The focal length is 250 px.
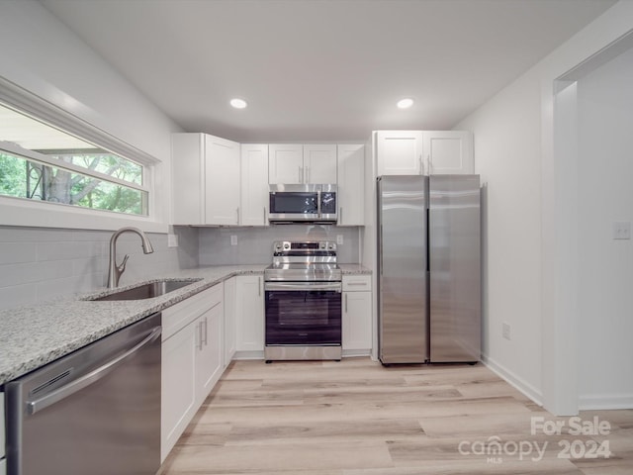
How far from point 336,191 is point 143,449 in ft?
7.69

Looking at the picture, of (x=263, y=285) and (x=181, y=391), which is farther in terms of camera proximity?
(x=263, y=285)

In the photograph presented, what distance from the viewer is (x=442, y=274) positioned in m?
2.25

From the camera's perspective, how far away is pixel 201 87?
1986 millimetres

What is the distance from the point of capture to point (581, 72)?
1581 millimetres

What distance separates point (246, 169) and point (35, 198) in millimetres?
1702

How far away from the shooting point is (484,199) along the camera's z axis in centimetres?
232

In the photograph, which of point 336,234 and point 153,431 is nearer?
point 153,431

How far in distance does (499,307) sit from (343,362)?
1.46 metres

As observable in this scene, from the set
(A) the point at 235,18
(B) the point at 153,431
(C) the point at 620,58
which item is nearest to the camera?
(B) the point at 153,431

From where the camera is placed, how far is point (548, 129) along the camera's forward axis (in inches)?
66.2

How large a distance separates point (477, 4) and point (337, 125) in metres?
1.46

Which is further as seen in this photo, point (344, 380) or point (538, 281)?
point (344, 380)

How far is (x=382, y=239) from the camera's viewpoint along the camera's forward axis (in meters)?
2.27

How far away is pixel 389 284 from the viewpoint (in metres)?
2.26

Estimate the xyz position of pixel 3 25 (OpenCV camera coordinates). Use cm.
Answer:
(-140, -95, 113)

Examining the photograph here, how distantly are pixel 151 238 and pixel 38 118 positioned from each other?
1.08m

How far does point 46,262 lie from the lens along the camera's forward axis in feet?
4.27

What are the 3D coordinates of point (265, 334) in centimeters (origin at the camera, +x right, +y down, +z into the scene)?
(-49, 93, 240)

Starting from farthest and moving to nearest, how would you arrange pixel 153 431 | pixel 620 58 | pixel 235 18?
pixel 620 58 > pixel 235 18 > pixel 153 431

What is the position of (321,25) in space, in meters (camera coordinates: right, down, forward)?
(0.03, -1.19, 1.42)

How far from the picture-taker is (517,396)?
1867mm

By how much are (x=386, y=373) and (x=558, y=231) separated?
1.66m
